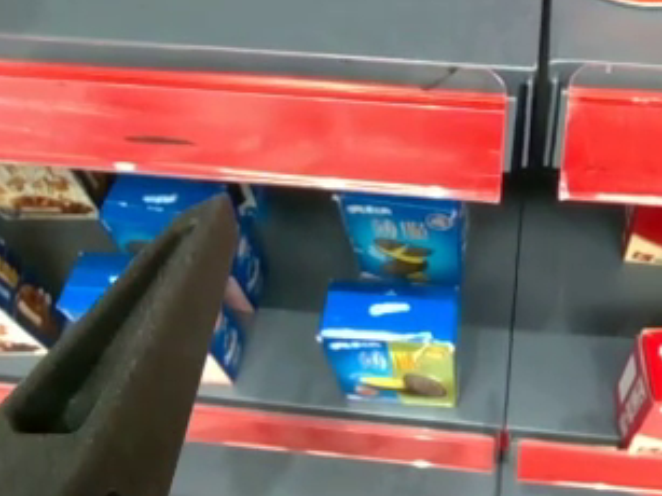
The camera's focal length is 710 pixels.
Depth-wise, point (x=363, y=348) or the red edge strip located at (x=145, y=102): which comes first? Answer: The red edge strip located at (x=145, y=102).
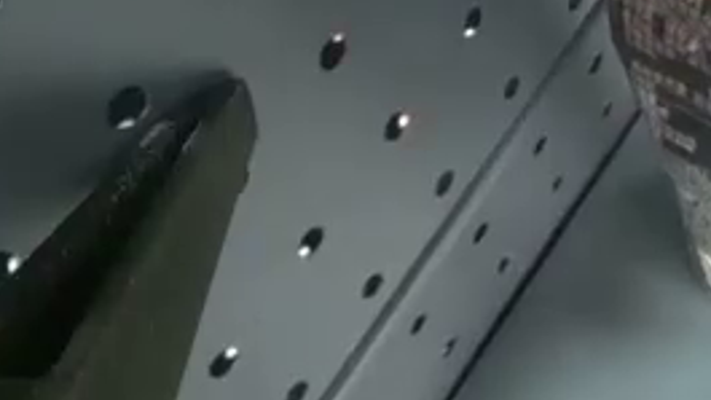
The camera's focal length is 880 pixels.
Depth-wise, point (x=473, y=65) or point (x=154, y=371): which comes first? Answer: Point (x=154, y=371).
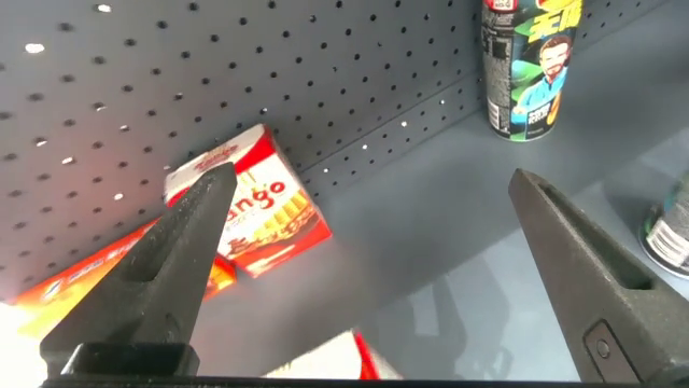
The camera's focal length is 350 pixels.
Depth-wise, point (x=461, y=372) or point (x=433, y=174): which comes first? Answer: Point (x=461, y=372).
